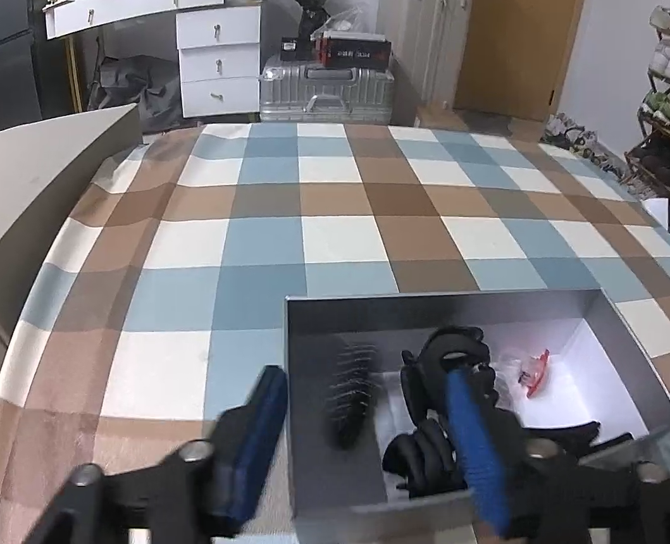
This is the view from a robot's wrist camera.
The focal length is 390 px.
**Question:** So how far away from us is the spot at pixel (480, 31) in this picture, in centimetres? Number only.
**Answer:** 173.3

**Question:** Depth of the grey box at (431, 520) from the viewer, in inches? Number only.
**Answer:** 4.9

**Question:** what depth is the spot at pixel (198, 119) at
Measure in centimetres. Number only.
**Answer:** 154.6

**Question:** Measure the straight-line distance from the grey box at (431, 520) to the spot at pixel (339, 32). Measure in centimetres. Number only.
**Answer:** 149.2

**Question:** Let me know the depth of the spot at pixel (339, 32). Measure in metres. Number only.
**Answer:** 1.248

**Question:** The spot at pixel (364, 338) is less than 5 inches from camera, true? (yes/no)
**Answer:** no

